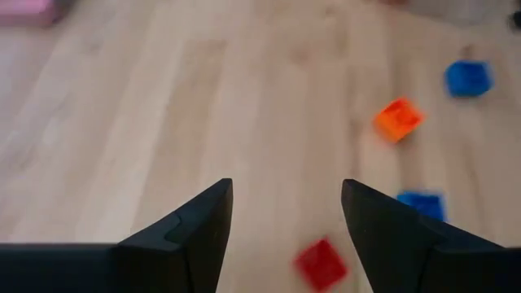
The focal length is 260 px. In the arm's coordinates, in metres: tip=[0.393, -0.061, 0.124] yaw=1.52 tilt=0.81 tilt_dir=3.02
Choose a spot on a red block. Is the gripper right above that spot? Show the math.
Red block: at (321, 264)
Where the gripper would land: (263, 238)
Offset right in the picture ≈ 0.042 m
Offset up in the picture ≈ -0.022 m
Picture right, in the arm's axes = (cos(yaw), sin(yaw)) = (cos(1.52), sin(1.52)) = (0.051, 0.999)
Picture up, in the arm's axes = (-sin(yaw), cos(yaw)) = (-0.999, 0.051)
Move = offset right × picture right + offset up × picture up = 0.042 × (0.051, 0.999) + (-0.022) × (-0.999, 0.051) = (0.024, 0.041) m
Goal = tip + move = (0.393, -0.061) + (0.024, 0.041) = (0.417, -0.020) m
Distance to move = √(0.024² + 0.041²) = 0.048 m
Lined up (within 0.02 m)? 0.048 ≥ 0.02, so no
